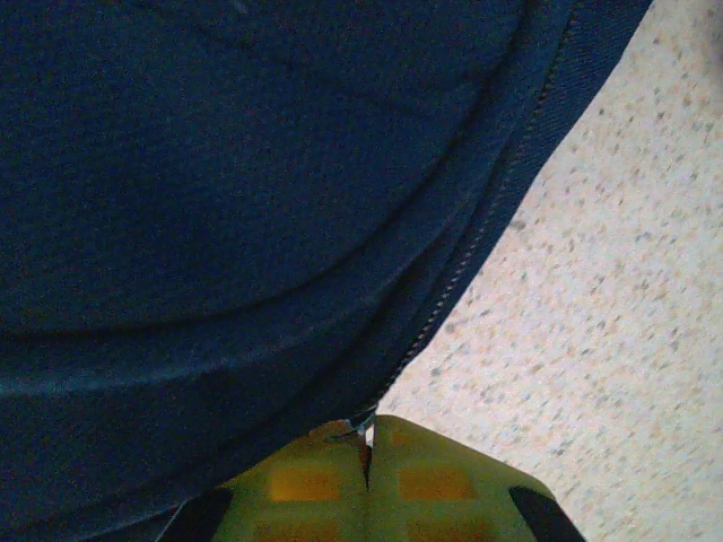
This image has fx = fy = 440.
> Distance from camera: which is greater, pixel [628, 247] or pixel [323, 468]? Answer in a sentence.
Between pixel [628, 247] and pixel [323, 468], the greater distance from the camera belongs to pixel [628, 247].
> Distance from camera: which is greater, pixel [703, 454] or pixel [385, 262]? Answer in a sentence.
Between pixel [703, 454] and pixel [385, 262], the greater distance from the camera belongs to pixel [703, 454].
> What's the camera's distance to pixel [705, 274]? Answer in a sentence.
Pixel [705, 274] is at a depth of 19.0 cm.
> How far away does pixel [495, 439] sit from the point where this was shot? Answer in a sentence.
Seen from the camera, pixel [495, 439] lies at a depth of 17.8 cm.
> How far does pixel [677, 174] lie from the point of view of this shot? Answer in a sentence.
Relative to the camera, pixel [677, 174] sits at a depth of 17.4 cm.
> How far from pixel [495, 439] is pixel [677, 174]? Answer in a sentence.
The vector from pixel [677, 174] to pixel [495, 439] has a length of 12.9 cm.
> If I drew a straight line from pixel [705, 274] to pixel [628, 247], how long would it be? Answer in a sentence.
The vector from pixel [705, 274] to pixel [628, 247] has a length of 4.6 cm.
